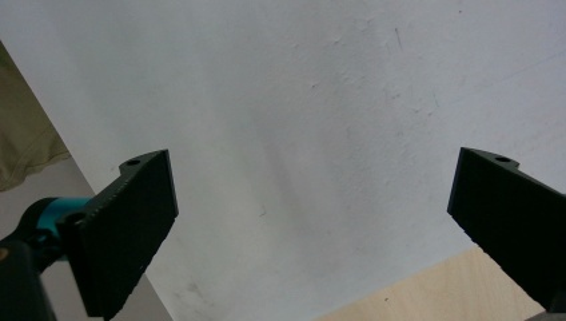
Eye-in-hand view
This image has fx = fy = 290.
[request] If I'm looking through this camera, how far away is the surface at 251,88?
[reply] 198 millimetres
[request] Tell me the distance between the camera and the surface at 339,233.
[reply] 224 millimetres
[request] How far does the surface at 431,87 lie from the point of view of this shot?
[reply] 210 millimetres
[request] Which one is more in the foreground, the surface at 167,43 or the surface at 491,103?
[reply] the surface at 167,43
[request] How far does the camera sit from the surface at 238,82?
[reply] 196 millimetres
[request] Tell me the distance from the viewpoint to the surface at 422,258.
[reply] 236 millimetres
